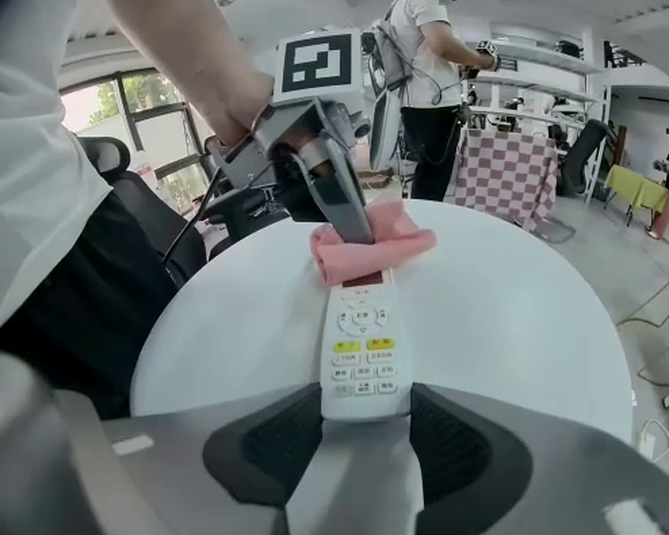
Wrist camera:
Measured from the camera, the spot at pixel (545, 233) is 115.4 centimeters away.
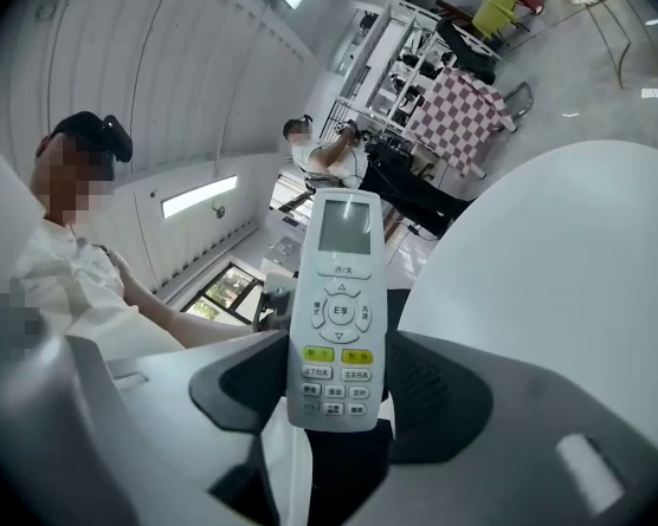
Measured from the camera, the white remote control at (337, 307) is 9.7 centimeters away.
